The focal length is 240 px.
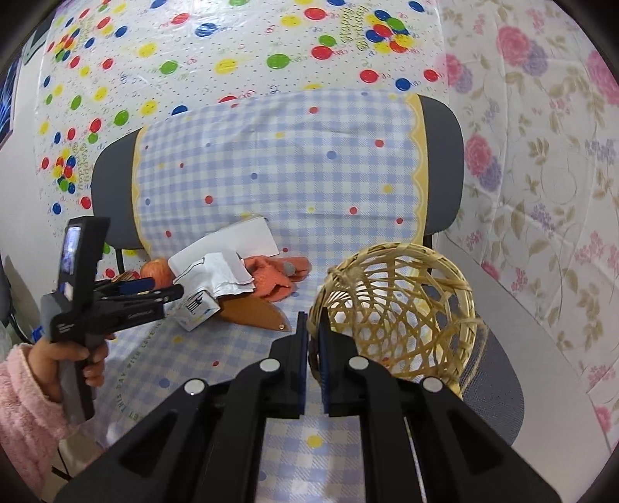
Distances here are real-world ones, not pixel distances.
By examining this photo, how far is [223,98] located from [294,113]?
0.231m

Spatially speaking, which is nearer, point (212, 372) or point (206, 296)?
point (212, 372)

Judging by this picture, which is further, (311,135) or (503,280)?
(503,280)

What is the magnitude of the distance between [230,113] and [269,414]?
0.442 m

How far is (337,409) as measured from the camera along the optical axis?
66 mm

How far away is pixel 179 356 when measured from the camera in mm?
270

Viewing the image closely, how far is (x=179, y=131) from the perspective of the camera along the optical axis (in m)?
0.360

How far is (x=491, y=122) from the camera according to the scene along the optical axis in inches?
14.47

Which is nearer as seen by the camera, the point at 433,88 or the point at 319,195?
the point at 319,195

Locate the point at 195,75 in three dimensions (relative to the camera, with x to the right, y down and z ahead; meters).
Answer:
(-0.267, -0.440, 0.389)

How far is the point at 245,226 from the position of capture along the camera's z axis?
1.324ft

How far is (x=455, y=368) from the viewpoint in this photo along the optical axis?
11.0cm

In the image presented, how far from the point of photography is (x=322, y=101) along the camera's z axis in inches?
13.68

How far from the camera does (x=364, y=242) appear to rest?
0.414 m

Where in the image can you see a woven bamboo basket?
(398, 313)

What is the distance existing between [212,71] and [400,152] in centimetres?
46.3

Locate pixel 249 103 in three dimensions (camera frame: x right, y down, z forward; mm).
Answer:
(-106, -282, 352)

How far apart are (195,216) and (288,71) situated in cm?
39.2
